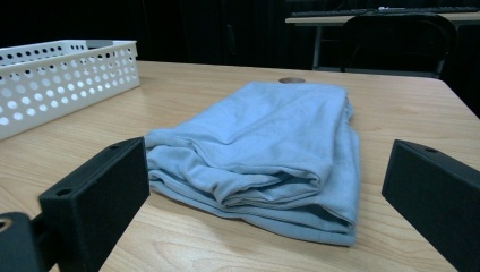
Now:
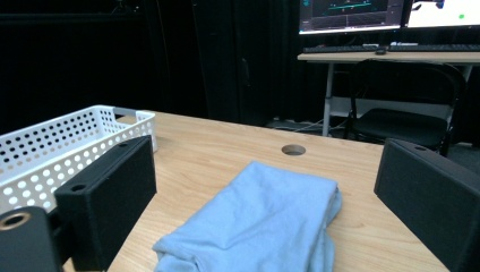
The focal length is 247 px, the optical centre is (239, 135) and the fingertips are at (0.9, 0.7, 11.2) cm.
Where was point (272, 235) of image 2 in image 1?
[285, 122]
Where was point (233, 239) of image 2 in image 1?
[237, 133]
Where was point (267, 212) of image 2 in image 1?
[276, 107]
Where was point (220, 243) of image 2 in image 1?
[221, 138]
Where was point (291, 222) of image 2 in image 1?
[307, 107]
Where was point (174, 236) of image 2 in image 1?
[166, 130]
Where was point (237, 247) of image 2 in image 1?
[242, 140]
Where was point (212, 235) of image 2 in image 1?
[211, 131]
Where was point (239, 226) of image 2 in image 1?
[242, 123]
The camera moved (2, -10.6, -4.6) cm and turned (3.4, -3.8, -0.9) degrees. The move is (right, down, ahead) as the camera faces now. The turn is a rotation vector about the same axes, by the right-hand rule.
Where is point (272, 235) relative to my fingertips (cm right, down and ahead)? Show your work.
Same point in image 1: (285, 122)
Lens distortion: small
Corrected for the turn = (285, 122) rotated by (-3.4, 3.8, 0.9) degrees = (302, 137)
Parallax in y = 137 − 235 = -98 px
Pixels from centre = 137 − 135 = 2 px
Depth = (focal length × move down − pixels from centre × move ahead) / parallax = (247 × (-10.6) − 2 × (-4.6)) / (-98) = (-2618.2 − (-9.2)) / (-98) = -2609 / (-98) = 26.6 cm
Right of the camera = (x − centre x) × depth / focal length = (272 − 239) × 26.6 / 247 = 3.6 cm
Down from the camera = (y − centre y) × depth / focal length = (235 − 135) × 26.6 / 247 = 10.8 cm
Offset = (right, down, depth) − fingertips = (3.6, 10.8, 26.6) − (0.9, 0.7, 11.2) = (2.7, 10.1, 15.4) cm
Between the fingers? no
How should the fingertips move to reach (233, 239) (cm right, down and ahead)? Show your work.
Same point in image 1: (237, 133)
Lens distortion: small
Corrected for the turn = (237, 133) rotated by (-3.4, 3.8, 0.9) degrees = (253, 148)
Parallax in y = 148 − 239 = -91 px
Pixels from centre = 148 − 135 = 13 px
Depth = (focal length × move down − pixels from centre × move ahead) / parallax = (247 × (-10.6) − 13 × (-4.6)) / (-91) = (-2618.2 − (-59.8)) / (-91) = -2558.4 / (-91) = 28.1 cm
Right of the camera = (x − centre x) × depth / focal length = (233 − 239) × 28.1 / 247 = -0.7 cm
Down from the camera = (y − centre y) × depth / focal length = (239 − 135) × 28.1 / 247 = 11.8 cm
Offset = (right, down, depth) − fingertips = (-0.7, 11.8, 28.1) − (0.9, 0.7, 11.2) = (-1.6, 11.1, 16.9) cm
Between the fingers? no
